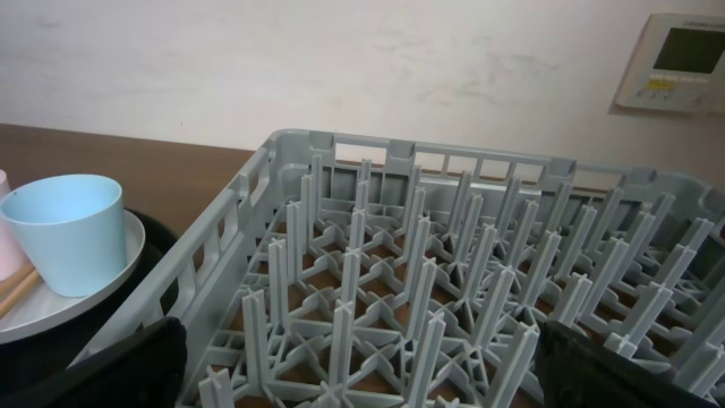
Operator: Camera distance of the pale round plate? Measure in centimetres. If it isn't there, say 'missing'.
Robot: Seen from the camera, the pale round plate lies at a depth of 32.9 centimeters.
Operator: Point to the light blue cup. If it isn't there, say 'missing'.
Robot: 62,231
